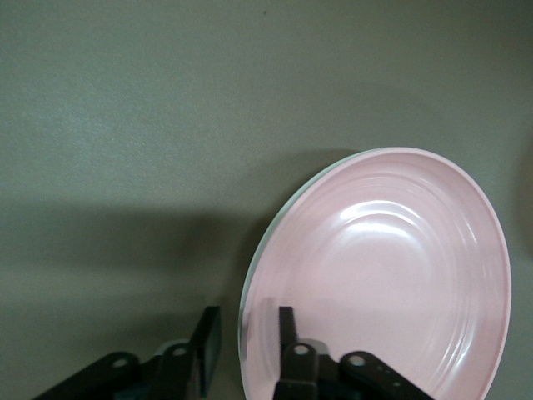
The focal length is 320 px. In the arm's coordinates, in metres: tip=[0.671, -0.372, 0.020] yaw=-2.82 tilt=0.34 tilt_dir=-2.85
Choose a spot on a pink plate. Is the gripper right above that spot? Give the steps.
Pink plate: at (386, 256)
Going straight down, the gripper lands at: (248, 325)
Offset right in the image ≈ 0.096 m
Offset up in the image ≈ 0.022 m
Image right, in the arm's axes = (cos(yaw), sin(yaw)) = (cos(-2.82), sin(-2.82)) = (-0.949, -0.316)
Image up, in the arm's axes = (-sin(yaw), cos(yaw)) = (0.316, -0.949)
Move = offset right * image right + offset up * image up = 0.096 * (-0.949, -0.316) + 0.022 * (0.316, -0.949) = (-0.084, -0.051) m
Target = tip + move = (0.671, -0.372) + (-0.084, -0.051) = (0.587, -0.423) m
Distance to move = sqrt((-0.084)^2 + (-0.051)^2) = 0.098 m
Lined up (within 0.02 m)? 0.098 >= 0.02, so no
